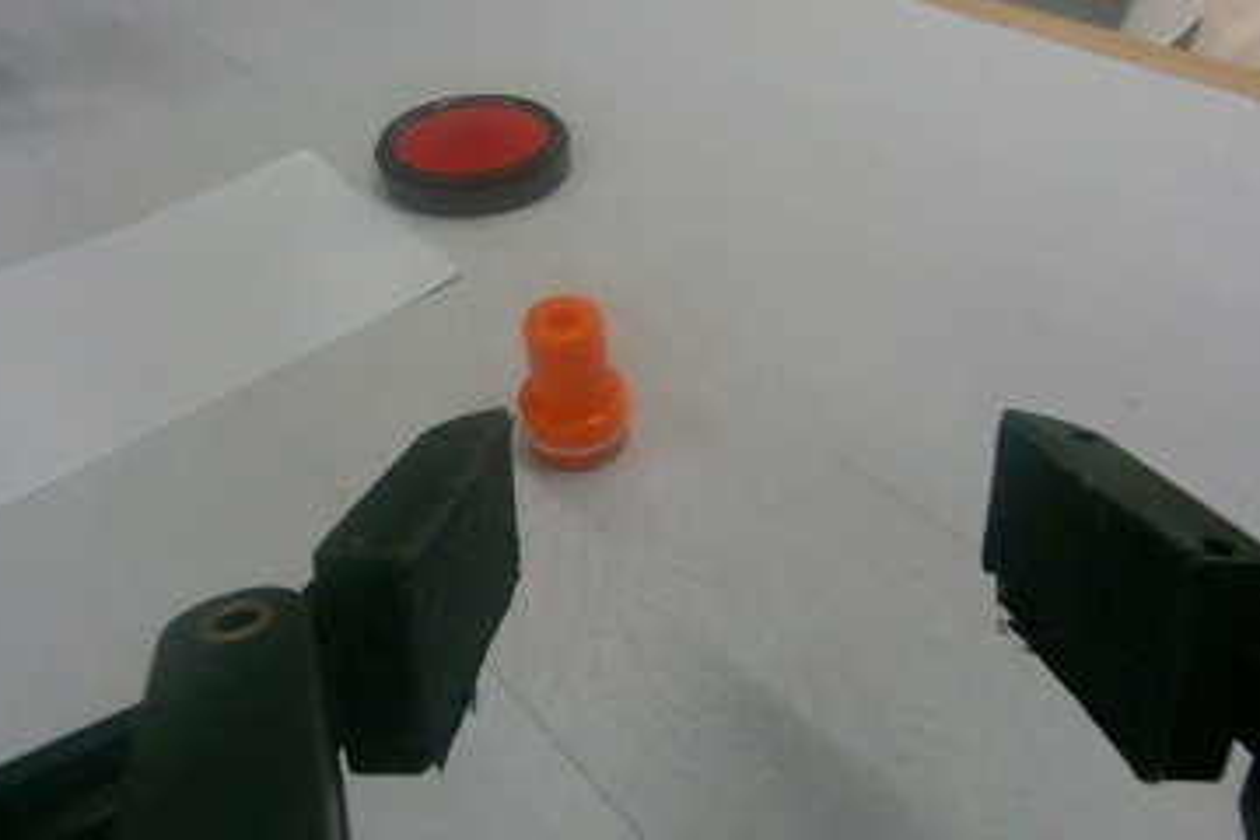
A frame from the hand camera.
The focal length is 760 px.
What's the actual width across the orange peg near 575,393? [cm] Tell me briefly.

Side to side, the width of the orange peg near 575,393 is about 2.3 centimeters.

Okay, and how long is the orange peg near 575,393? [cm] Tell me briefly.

The overall length of the orange peg near 575,393 works out to 4.0 centimeters.

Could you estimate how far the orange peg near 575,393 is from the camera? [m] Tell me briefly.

The distance between the lens and the orange peg near 575,393 is 0.170 meters.

